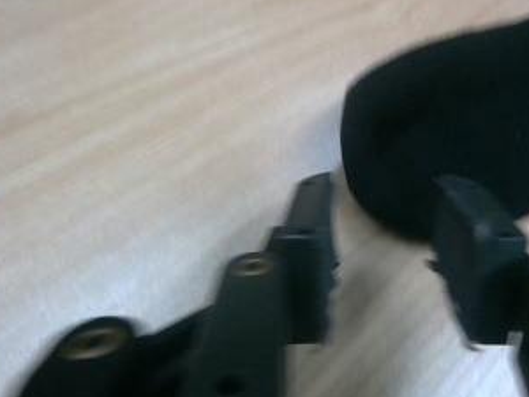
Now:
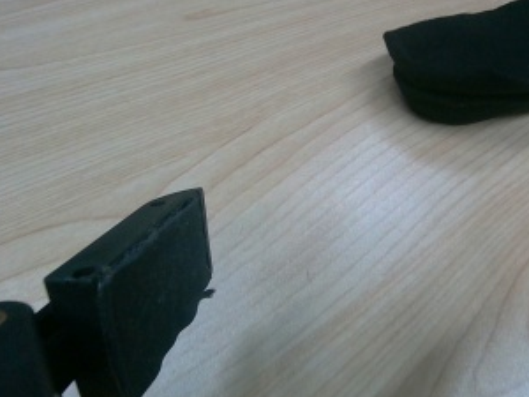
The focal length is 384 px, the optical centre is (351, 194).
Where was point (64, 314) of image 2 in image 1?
on the gripper
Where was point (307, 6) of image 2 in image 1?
[187, 82]
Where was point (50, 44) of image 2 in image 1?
out of view
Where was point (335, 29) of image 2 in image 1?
[229, 128]
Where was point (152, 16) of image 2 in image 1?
out of view
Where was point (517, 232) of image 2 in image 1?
out of view
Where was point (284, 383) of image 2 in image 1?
out of view
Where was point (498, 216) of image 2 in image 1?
out of view
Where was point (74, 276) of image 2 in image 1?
on the gripper
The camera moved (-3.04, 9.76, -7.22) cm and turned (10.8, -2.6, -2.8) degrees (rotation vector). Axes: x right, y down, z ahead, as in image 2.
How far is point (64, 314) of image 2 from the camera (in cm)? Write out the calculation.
Match in image 1: it moves with the camera, so can't triangulate
Depth ≈ 5.8 cm
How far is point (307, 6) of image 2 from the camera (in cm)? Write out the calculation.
Match in image 1: (187, 82)
Lens distortion: small
Corrected for the turn = (187, 82) rotated by (-10.8, 2.6, 2.8) degrees = (216, 152)
Parallax in y = 152 - 6 = 146 px
Pixels from centre = 152 - 194 = -42 px
Depth = (focal length * move down - pixels from centre * move ahead) / parallax = (384 * 9.76 - (-42) * (-7.22)) / 146 = (3747.84 - 303.24) / 146 = 3444.6 / 146 = 23.6 cm
